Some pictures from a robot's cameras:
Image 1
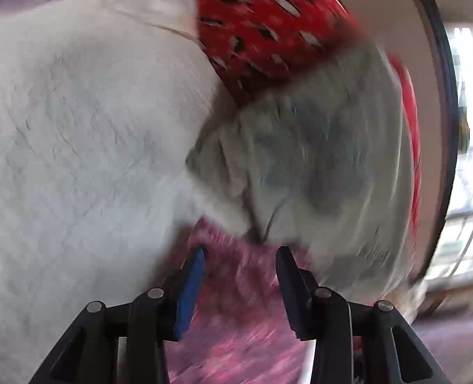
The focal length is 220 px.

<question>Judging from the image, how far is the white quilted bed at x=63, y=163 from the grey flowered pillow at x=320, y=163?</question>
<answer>Around 23 cm, point to point.</answer>
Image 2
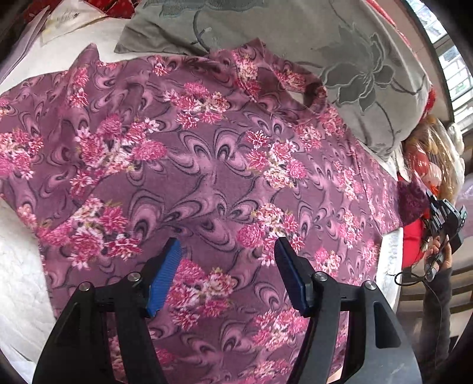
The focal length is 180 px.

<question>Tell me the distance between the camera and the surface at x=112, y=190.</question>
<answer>Depth: 11 cm.</answer>
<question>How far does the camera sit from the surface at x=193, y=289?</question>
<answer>It's roughly 12 cm from the lens.</answer>
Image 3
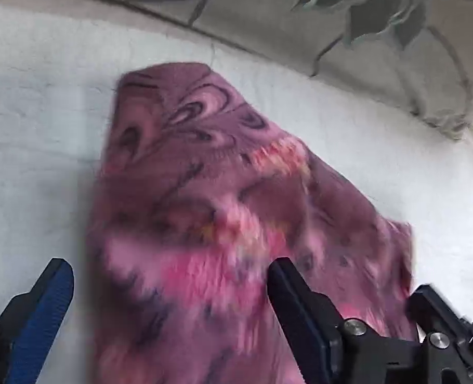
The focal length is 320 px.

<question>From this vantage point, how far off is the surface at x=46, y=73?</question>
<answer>I'd say 13 cm.</answer>
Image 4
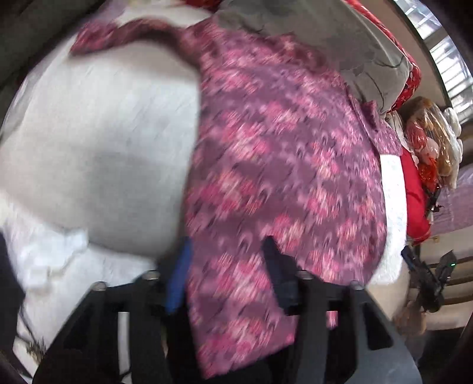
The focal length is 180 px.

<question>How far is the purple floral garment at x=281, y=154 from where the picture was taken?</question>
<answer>23 cm.</answer>
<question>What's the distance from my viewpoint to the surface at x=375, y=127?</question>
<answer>The camera is 35 cm from the surface at x=375, y=127.</answer>
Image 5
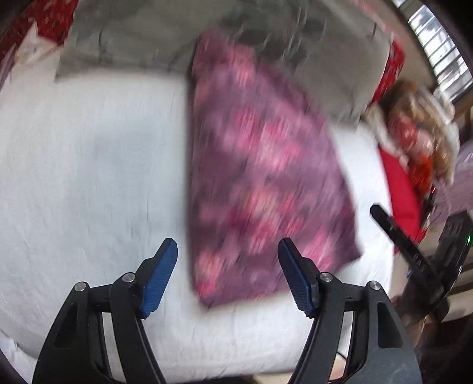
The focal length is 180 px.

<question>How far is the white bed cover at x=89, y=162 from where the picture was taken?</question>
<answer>Estimated at 16 cm.</answer>
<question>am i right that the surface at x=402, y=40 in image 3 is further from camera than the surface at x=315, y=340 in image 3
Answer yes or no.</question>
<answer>yes</answer>
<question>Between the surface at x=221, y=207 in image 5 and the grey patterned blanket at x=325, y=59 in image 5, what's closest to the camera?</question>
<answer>The surface at x=221, y=207 in image 5, I think.</answer>
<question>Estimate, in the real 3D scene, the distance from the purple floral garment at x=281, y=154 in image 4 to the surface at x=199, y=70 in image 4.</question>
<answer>It comes to 17 cm.</answer>
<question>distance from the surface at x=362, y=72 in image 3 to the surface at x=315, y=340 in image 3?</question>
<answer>Looks like 23 cm.</answer>
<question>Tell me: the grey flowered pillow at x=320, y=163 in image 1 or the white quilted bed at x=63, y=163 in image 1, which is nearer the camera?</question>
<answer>the white quilted bed</answer>
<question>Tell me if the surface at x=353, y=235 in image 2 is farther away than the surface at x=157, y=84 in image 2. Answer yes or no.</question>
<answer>yes</answer>
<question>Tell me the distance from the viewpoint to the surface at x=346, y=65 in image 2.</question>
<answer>18 cm from the camera.</answer>
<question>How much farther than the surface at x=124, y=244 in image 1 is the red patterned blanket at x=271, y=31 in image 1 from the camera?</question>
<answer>Looks like 8 cm.</answer>
